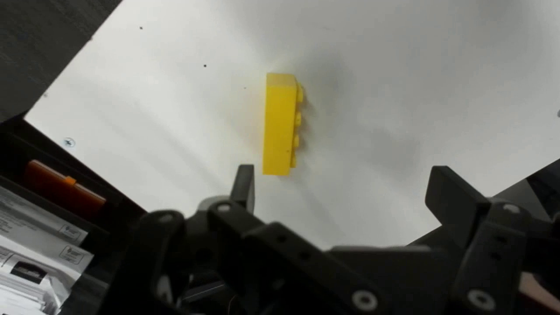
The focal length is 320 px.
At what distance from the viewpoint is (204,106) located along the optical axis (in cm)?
23.1

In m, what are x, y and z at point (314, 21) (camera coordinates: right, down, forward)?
(0.021, -0.088, 0.206)

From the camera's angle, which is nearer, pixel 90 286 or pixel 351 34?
pixel 351 34

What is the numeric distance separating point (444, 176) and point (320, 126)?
11.0 centimetres

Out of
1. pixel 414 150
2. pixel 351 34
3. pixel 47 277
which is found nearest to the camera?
pixel 351 34

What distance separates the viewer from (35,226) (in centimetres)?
60.6

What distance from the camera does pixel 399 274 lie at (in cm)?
8.6

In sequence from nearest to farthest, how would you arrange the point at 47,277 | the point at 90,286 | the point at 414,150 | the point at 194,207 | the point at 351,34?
the point at 351,34
the point at 414,150
the point at 194,207
the point at 47,277
the point at 90,286

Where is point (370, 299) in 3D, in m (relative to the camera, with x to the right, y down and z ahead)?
(0.019, 0.030, 0.067)

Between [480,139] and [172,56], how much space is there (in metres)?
0.235

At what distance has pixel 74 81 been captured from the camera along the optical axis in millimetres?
221

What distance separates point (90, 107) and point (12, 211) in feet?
1.741

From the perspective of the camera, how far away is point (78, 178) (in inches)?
29.53

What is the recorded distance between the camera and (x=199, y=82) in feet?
0.731

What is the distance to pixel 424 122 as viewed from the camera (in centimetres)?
24.1

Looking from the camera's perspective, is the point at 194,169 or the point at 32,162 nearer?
the point at 194,169

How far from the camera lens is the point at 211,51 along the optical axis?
0.699 feet

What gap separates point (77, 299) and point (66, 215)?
924 millimetres

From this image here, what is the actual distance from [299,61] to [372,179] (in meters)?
0.114

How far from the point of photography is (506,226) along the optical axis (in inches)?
3.85

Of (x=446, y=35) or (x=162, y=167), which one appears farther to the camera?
(x=162, y=167)

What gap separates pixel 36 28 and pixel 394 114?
110.7cm

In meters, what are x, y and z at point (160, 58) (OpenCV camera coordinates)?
(-0.081, -0.068, 0.215)
